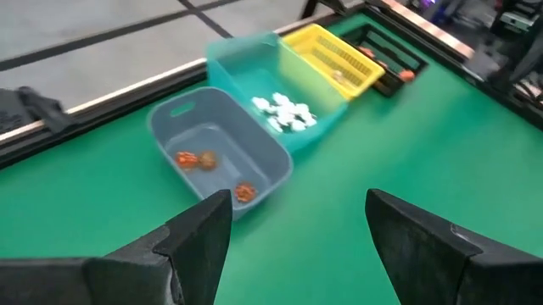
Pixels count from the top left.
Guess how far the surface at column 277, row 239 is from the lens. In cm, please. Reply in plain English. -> Depth: 31.8 centimetres.
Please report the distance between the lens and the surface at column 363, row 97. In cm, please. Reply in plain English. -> The camera is 51.4 centimetres from the surface at column 363, row 97.
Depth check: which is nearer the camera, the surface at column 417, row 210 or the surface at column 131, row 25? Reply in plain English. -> The surface at column 417, row 210 is nearer the lens.
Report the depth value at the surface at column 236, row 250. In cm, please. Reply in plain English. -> That's 30.0 centimetres.
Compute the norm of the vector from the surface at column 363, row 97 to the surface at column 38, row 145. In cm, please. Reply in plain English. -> About 49.0 centimetres apart.
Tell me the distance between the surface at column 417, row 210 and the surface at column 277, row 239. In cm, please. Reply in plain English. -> Somewhere around 25.1 centimetres.
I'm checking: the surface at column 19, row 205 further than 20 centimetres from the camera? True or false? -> true
